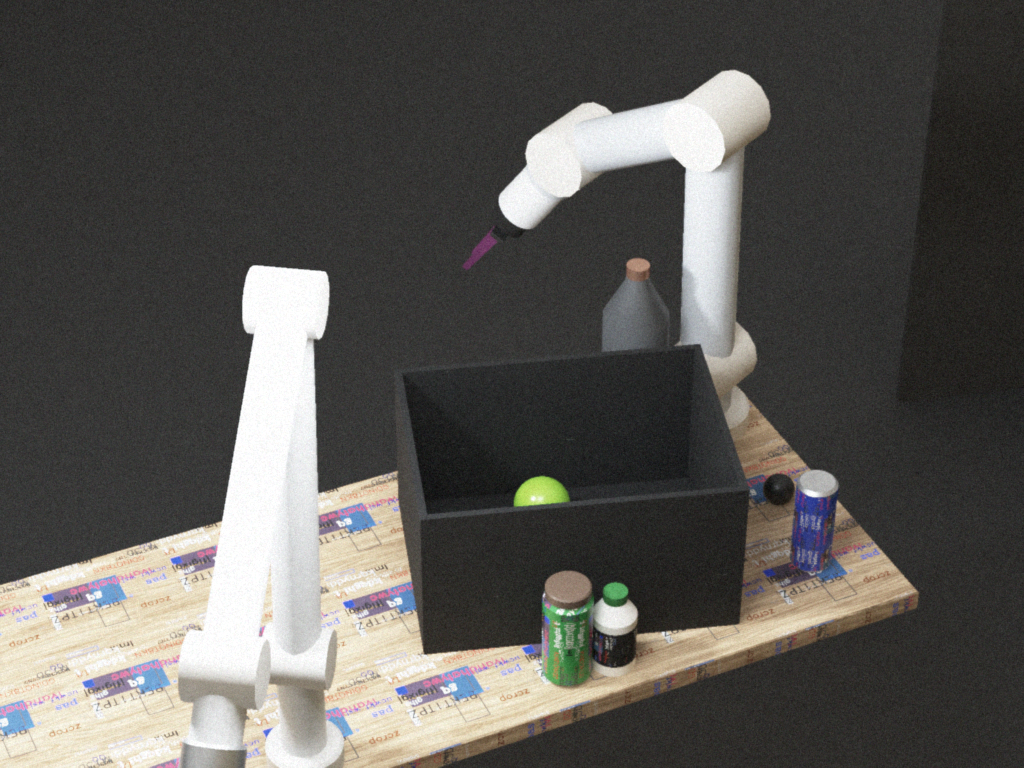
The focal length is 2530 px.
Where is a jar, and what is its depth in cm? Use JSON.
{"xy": [567, 628], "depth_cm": 302.6}
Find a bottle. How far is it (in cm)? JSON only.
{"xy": [614, 632], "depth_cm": 306.1}
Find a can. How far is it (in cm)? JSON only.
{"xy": [813, 520], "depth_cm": 320.2}
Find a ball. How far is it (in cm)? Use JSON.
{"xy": [778, 489], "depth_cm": 333.8}
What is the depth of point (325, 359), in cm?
489.1
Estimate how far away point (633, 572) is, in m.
3.10
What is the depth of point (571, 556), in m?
3.07
